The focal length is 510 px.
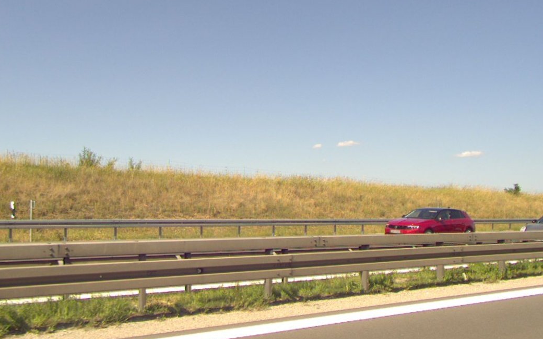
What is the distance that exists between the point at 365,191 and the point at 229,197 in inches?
453

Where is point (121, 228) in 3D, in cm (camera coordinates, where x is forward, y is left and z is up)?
(2158, 650, -246)

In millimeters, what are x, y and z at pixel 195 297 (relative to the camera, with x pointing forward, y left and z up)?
(6921, 1056, -1688)

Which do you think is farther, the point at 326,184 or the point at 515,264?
the point at 326,184

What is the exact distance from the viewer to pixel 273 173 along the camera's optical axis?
37445 mm

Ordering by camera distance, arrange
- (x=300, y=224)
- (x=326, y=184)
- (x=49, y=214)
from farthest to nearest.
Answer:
(x=326, y=184) → (x=300, y=224) → (x=49, y=214)

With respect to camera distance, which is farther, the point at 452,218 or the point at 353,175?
the point at 353,175

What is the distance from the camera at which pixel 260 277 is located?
7.28m

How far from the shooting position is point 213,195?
27.5 m

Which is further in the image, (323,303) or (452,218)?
(452,218)

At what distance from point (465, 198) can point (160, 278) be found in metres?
39.0

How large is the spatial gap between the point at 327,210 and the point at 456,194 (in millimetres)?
15258

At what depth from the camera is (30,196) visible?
21.2m

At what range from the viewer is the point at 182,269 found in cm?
627

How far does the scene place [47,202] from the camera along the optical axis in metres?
21.4

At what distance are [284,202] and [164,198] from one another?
25.2 ft

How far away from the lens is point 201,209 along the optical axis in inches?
1026

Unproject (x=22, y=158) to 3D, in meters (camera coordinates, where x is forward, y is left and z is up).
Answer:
(24.74, 12.67, 0.58)

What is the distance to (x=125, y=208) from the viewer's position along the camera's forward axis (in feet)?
76.7

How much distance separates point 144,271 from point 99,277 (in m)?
0.57

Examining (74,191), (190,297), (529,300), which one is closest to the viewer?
(190,297)

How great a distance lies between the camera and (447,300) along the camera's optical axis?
25.6 ft

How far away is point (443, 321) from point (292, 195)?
2462cm
